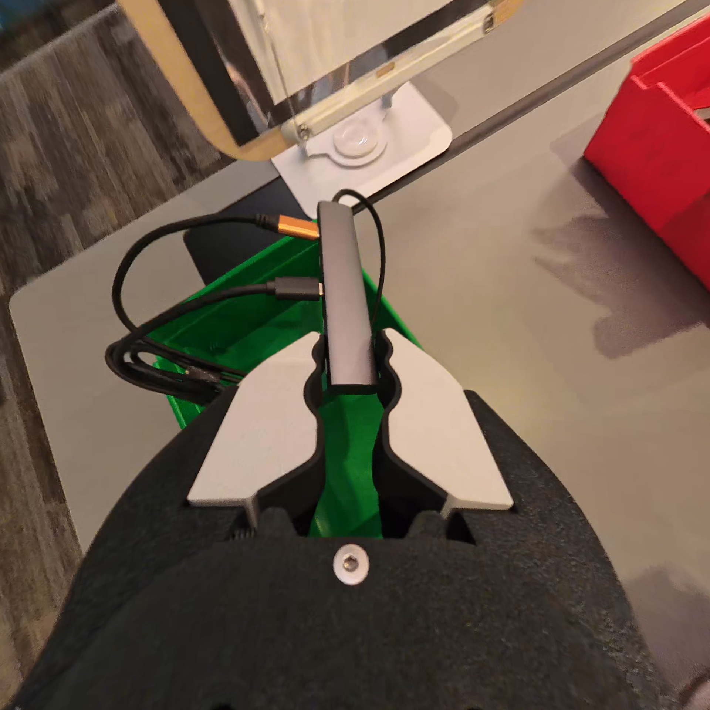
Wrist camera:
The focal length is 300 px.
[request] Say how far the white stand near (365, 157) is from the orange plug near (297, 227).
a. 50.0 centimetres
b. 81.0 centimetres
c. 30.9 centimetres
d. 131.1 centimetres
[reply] c
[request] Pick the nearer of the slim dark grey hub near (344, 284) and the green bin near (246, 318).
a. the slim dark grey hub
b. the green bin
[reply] a
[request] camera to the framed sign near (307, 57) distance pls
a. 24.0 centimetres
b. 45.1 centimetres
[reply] a
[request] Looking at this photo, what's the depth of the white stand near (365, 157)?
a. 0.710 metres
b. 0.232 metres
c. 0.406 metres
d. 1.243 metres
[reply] c
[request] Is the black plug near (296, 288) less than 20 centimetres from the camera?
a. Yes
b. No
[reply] a
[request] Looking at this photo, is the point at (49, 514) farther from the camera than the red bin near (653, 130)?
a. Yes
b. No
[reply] a
